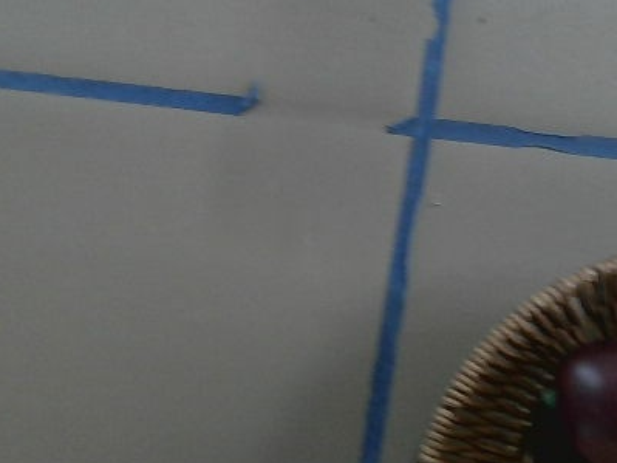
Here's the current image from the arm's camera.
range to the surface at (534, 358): 30 cm.
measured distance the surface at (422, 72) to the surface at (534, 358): 15 cm.
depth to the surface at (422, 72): 35 cm.
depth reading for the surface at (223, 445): 36 cm.
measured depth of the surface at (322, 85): 36 cm.
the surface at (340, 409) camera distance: 35 cm.
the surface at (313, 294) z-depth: 35 cm.
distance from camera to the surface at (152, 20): 38 cm.
